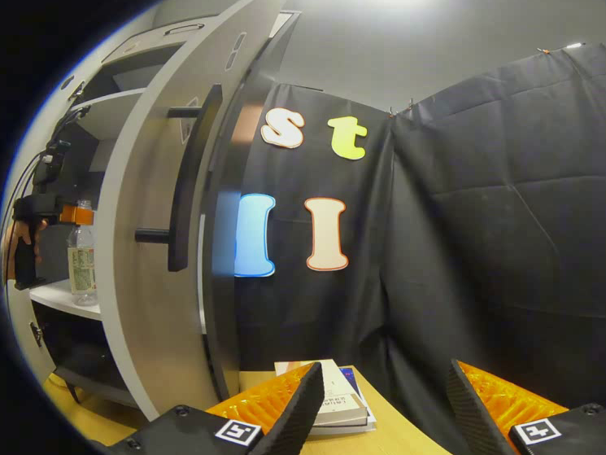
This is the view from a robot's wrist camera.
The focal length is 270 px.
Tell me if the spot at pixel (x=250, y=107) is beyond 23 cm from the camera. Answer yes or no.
Yes
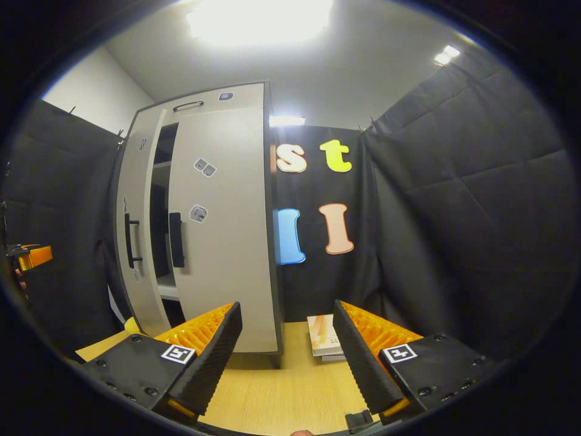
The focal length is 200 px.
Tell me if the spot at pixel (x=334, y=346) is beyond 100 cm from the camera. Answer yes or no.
No
